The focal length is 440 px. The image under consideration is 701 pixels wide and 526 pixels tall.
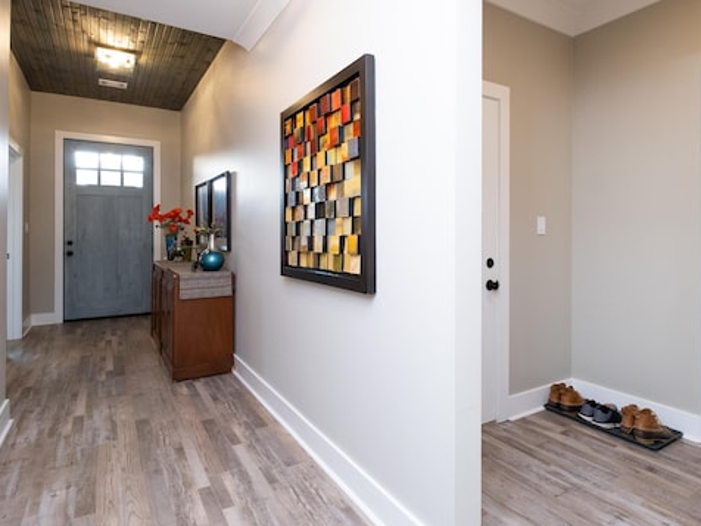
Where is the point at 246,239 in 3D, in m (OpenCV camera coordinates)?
(-0.78, -0.18, 3.36)

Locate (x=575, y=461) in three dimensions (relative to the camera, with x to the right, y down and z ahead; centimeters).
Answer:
(111, 97, 213)

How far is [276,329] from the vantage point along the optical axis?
2.81 m

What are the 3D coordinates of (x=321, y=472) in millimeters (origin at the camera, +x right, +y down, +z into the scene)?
(-129, 983, 2117)

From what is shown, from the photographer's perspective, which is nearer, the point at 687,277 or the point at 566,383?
the point at 687,277

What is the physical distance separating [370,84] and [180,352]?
101 inches

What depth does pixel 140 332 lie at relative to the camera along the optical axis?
5089 mm

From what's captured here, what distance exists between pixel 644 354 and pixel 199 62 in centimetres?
451

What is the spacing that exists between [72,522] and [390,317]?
4.75 feet

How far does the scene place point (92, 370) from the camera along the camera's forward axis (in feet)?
12.2

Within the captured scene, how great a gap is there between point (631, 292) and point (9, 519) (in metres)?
3.24

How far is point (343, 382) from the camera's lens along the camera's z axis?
6.70 feet

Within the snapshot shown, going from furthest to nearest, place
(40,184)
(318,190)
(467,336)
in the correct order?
(40,184), (318,190), (467,336)

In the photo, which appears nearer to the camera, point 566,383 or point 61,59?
point 566,383

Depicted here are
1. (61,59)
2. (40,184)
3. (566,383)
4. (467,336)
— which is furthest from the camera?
(40,184)

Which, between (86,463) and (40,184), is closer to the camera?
(86,463)

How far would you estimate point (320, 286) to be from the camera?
222 cm

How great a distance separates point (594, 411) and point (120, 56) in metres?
4.75

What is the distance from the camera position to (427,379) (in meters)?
1.51

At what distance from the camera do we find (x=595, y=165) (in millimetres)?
2737

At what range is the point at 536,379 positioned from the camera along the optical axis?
2.77 meters

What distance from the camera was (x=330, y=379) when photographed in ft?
7.09

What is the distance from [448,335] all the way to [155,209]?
378cm
